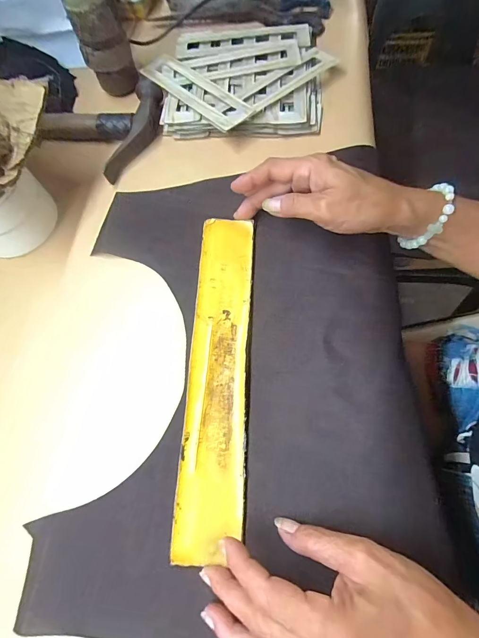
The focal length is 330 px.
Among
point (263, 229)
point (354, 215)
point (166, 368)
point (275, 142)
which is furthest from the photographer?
point (275, 142)

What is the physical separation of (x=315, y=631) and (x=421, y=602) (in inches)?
2.17

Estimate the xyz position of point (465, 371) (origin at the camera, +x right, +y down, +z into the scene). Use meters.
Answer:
(0.243, 0.057, 0.357)

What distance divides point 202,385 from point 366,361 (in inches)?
5.05

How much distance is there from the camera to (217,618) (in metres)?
0.20

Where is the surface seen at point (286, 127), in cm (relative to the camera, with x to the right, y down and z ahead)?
(4.9, -19.8, 34.3)

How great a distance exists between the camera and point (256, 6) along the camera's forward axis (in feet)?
1.40

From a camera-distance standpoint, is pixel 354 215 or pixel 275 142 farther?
pixel 275 142

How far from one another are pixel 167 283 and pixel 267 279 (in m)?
0.09

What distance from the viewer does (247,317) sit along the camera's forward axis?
0.28 meters

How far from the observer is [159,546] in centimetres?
22.7

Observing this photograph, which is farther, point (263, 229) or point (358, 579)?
point (263, 229)

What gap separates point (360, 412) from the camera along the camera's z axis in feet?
0.80

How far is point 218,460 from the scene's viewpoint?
0.789 feet

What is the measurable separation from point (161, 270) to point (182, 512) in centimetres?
19.7

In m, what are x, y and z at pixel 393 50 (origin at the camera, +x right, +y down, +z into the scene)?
(0.331, -0.577, 0.715)

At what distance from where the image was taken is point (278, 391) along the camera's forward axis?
0.847 ft

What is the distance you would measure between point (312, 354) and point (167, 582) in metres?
0.18

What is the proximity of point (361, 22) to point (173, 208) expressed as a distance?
378mm

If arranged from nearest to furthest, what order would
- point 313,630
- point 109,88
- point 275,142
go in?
point 313,630, point 275,142, point 109,88

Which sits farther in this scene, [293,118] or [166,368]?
[293,118]

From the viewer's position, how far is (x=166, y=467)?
0.803ft

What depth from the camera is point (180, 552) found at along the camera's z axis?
217 millimetres
